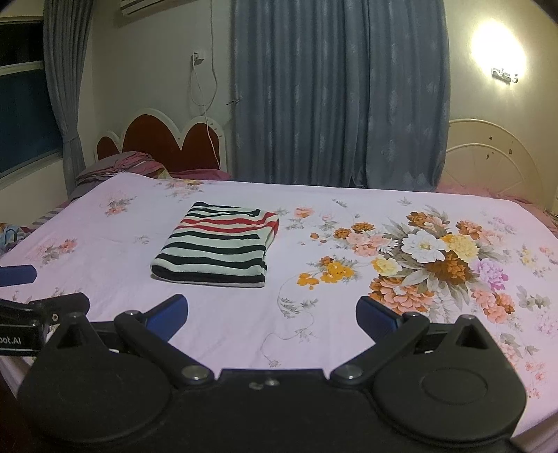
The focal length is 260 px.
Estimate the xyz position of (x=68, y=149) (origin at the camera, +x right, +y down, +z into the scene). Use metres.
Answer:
(-1.811, -0.759, 1.619)

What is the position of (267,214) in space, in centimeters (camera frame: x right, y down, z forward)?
(-2.0, -5.3, 61.8)

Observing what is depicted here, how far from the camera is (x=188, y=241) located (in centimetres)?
49.7

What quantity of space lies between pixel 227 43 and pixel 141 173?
3.768 ft

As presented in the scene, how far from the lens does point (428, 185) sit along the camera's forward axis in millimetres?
1652

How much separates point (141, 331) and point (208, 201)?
0.715 m

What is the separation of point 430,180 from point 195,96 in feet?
6.249

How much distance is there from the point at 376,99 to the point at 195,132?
4.465ft

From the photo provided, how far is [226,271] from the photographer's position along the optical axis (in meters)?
0.439

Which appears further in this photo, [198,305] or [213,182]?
[213,182]

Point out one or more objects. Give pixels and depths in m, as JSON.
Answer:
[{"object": "big printed bouquet", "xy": [432, 258], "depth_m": 0.489}]

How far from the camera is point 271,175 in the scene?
6.182 feet

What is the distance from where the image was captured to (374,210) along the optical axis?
702mm

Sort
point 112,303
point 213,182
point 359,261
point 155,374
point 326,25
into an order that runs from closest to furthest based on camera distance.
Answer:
point 155,374, point 112,303, point 359,261, point 213,182, point 326,25

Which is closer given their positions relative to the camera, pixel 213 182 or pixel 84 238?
pixel 84 238

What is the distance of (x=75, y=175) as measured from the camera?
5.713 ft

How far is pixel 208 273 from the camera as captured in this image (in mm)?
438

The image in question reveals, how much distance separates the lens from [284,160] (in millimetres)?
1816
